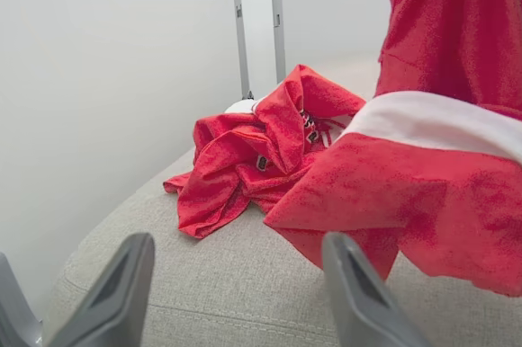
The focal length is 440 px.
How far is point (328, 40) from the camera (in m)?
1.42
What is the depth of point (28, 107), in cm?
68.5
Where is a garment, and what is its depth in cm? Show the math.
Location: (261, 145)
Edge pixels: (179, 223), (319, 75)
Size in the image = sqrt((319 - 179)^2 + (223 - 75)^2) = 204 px
Physical size: about 17.8 cm
Depth = focal length * physical size / size in the image = 440 * 17.8 / 204 = 38.4 cm
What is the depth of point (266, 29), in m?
1.48
